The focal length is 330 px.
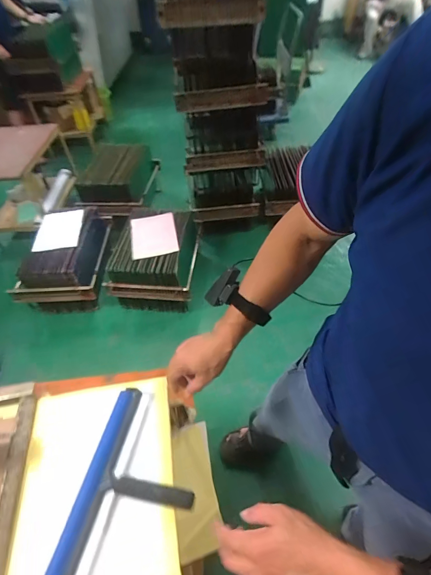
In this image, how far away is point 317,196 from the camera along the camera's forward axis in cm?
37.1

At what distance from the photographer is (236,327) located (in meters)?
0.516

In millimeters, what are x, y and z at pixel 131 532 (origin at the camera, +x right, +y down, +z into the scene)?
(-127, 371, 503)

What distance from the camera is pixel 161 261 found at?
1.594m

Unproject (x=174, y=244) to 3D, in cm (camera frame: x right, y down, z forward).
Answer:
(-20.3, -21.2, 165.3)

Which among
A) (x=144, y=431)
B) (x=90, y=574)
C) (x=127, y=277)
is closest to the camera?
(x=90, y=574)

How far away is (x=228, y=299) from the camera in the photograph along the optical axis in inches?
21.03

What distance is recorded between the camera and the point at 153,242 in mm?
1667

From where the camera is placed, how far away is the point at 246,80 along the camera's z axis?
159.2 centimetres

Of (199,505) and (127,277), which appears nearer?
(199,505)

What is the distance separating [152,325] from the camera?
1748mm

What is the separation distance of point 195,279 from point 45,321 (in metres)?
0.852

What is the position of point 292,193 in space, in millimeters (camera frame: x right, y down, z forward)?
(458, -556, 1967)

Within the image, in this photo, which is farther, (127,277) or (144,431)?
(127,277)

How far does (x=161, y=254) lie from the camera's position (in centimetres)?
162.9

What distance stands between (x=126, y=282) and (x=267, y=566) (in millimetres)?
1339

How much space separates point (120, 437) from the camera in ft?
1.905

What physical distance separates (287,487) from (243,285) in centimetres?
108.4

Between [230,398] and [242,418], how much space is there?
0.322 ft

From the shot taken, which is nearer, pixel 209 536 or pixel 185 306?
pixel 209 536

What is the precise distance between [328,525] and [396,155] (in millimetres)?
1351

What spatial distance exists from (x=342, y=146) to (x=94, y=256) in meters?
1.682

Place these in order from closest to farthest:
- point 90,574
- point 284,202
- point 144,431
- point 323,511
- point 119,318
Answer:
point 90,574 → point 144,431 → point 323,511 → point 119,318 → point 284,202
